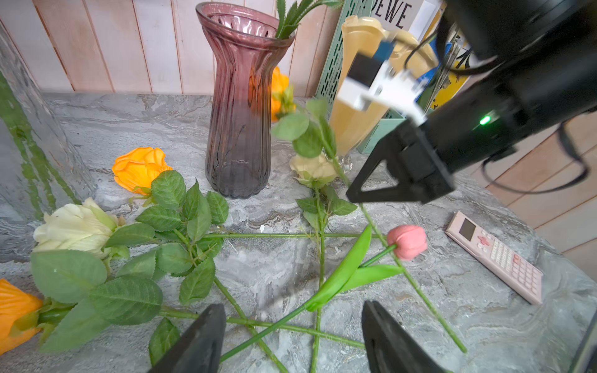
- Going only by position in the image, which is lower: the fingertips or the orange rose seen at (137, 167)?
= the fingertips
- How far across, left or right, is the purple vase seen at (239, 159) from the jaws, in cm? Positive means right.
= -7.3
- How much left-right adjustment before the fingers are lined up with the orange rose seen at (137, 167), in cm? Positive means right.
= -19.7
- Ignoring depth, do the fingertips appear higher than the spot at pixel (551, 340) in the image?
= yes
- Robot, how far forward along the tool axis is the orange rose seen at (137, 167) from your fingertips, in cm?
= 18.7
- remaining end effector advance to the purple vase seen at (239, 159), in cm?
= 20.8
